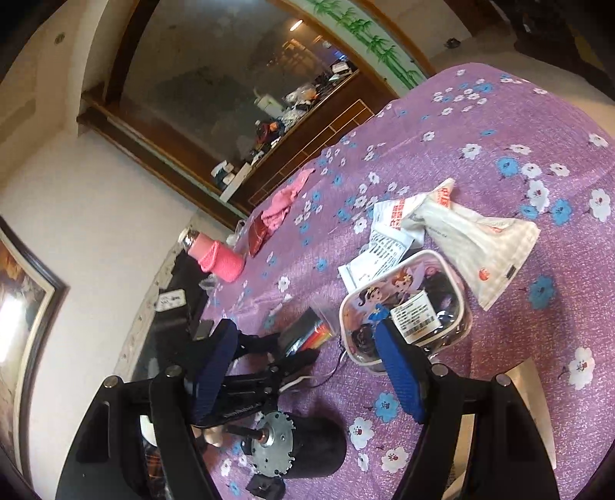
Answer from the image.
Question: How far is the cartoon pouch seen at <407, 307> from where the picture was taken? Give it in centimetres. Round it. Just the number.
Answer: 15

Question: From the spot at <229, 412>, how far is the cartoon pouch seen at <407, 307>? Give it in centimetres. Round it. Just the number.
Answer: 16

Question: distance from the spot at <272, 340> to the spot at <280, 403>? Give it in centimetres. Round it. Just the number.
Answer: 7

Question: I'd like the distance from the camera to the spot at <214, 230>. Give it in centimetres. Round it. Just the number.
Answer: 194

